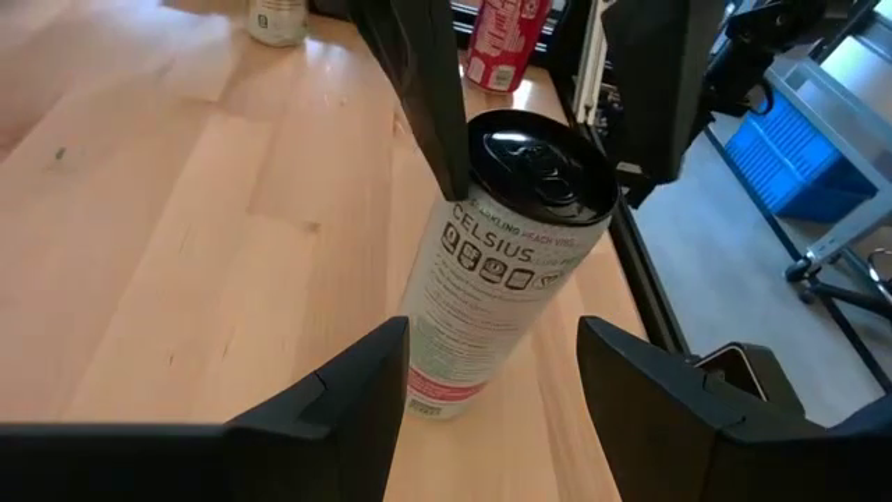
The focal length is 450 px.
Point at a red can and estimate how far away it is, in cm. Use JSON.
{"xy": [509, 25], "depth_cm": 41.3}
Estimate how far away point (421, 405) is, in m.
0.219
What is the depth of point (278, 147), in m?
0.339
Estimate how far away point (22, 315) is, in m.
0.218
